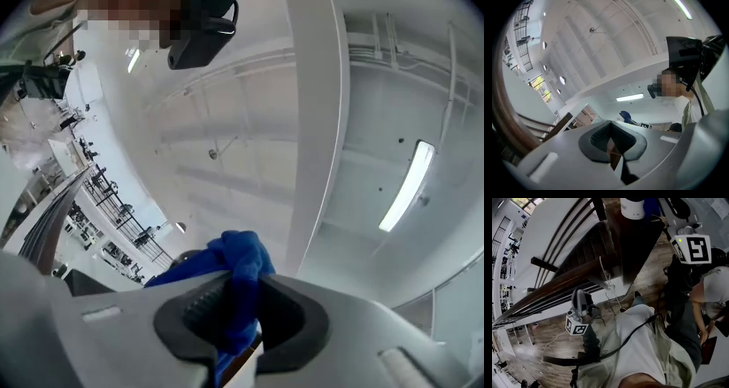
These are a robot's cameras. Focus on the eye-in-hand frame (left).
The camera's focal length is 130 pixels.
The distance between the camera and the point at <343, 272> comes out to 1.99 m.
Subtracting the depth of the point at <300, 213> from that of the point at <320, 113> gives -0.43 m.
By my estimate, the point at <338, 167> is 1.99 m from the camera.
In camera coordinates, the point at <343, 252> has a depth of 2.30 m.
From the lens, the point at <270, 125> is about 2.22 m away.
